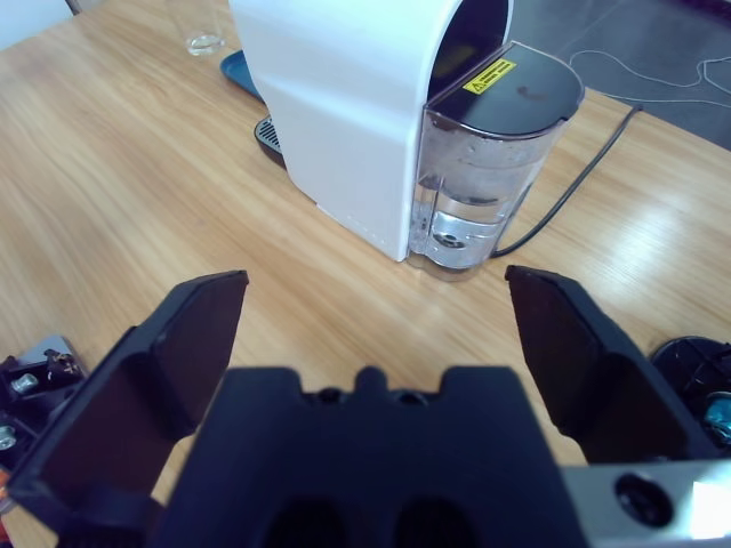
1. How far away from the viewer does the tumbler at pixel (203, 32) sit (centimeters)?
It's roughly 54.9 centimeters from the lens.
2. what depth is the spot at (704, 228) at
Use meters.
Close to 0.361 meters.
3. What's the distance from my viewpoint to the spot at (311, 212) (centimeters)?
38.4 centimeters from the camera.
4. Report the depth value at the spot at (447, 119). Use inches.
7.8 inches or so.
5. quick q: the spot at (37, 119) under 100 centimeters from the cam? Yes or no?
Yes
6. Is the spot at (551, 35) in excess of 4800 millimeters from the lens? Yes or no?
No
